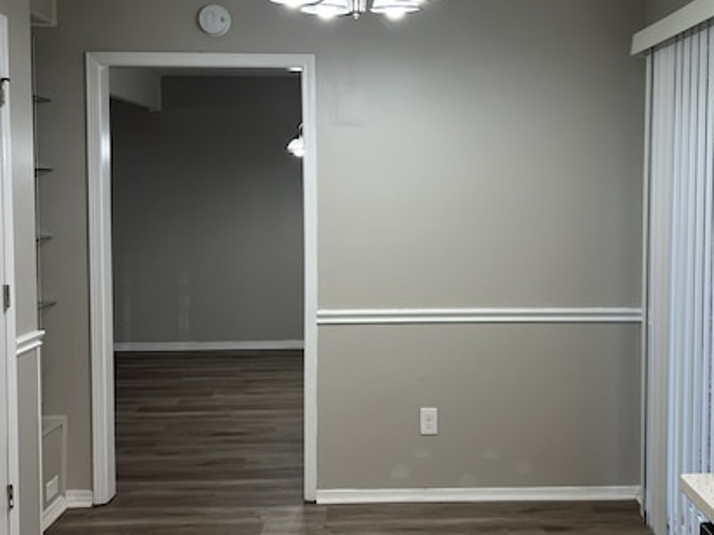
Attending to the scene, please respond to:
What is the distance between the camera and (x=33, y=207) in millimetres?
3430

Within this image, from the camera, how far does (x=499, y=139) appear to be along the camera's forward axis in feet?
12.5

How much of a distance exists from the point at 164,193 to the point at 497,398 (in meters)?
4.54

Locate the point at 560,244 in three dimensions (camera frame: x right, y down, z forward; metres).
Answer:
(0.96, -0.11, 3.86)

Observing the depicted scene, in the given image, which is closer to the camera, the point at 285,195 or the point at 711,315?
the point at 711,315

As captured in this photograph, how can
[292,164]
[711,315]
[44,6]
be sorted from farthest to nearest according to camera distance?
[292,164] > [44,6] > [711,315]

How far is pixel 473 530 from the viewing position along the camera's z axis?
143 inches

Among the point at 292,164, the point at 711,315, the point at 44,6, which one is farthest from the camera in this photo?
the point at 292,164

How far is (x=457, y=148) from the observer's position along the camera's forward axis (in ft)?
12.6

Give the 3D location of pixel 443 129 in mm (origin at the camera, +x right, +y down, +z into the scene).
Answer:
(405, -644, 3820)

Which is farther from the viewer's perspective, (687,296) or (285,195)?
(285,195)

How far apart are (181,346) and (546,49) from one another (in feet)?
16.2

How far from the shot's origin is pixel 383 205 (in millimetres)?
3862

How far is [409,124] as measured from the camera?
3.83 metres

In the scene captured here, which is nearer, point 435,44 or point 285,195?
point 435,44

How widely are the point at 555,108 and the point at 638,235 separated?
72cm

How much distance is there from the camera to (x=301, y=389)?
20.2 feet

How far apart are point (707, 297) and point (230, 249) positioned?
17.2 feet

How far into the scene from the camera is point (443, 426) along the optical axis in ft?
13.0

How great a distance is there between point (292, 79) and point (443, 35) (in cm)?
392

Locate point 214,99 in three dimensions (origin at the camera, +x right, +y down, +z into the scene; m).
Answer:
(-1.29, -1.52, 7.55)

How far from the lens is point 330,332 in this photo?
393cm

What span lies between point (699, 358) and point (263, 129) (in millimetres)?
5230
